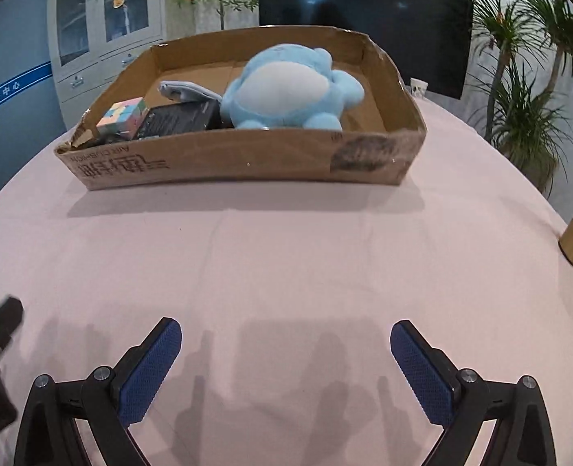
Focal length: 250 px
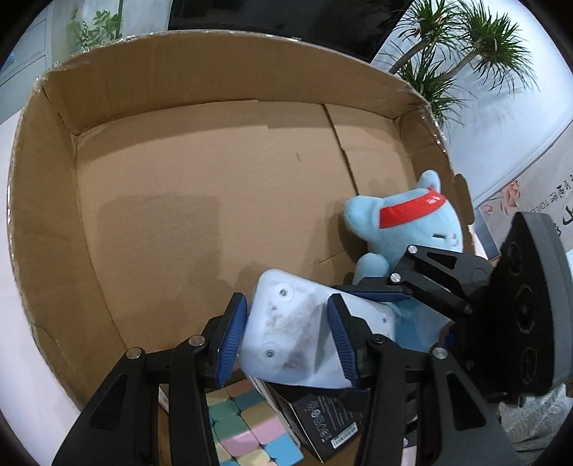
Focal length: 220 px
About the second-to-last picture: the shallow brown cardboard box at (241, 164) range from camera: 8.9 inches
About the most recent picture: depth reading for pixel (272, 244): 6.2 inches
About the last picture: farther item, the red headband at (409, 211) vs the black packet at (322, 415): the red headband
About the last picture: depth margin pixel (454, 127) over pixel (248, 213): 37.9 inches
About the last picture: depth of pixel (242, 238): 5.8 inches
